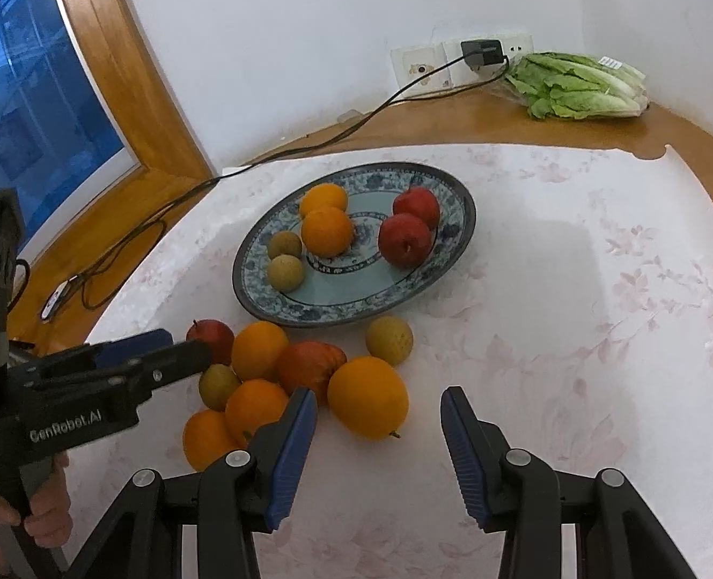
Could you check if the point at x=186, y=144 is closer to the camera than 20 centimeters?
No.
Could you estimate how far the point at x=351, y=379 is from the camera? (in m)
Approx. 0.132 meters.
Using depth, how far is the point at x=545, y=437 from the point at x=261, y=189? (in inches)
Approx. 14.8 inches.
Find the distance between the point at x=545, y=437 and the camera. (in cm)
Approx. 11.3 centimeters.
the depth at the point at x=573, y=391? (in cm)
Approx. 12.1 centimeters.
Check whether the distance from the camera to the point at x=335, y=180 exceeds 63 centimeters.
No.
